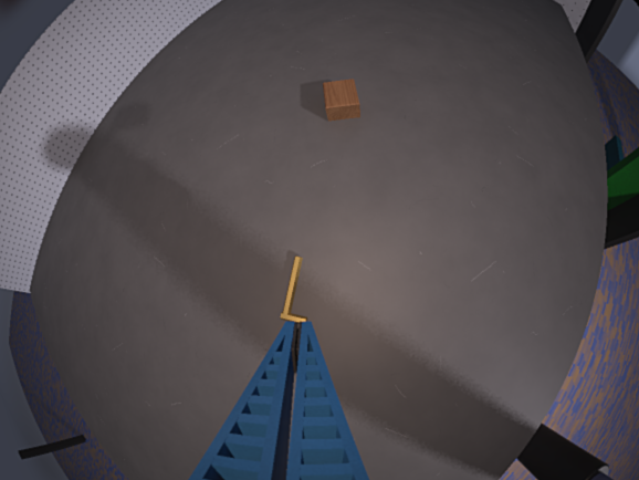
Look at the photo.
Is the hex key near column 292, row 292 out past 10 cm from the camera? -> Yes.
Give me the range from the camera to the block near column 341, row 100. Measure in cm. -> 24.9 cm.
What's the range from the camera to the spot at column 552, row 340? Measure in cm. -> 17.1 cm.
Compare the spot at column 437, row 324 with the spot at column 220, row 92: which one is closer to the camera? -> The spot at column 437, row 324.
Tell me the distance from the camera to the spot at column 436, row 158. Measure in cm. -> 24.1 cm.
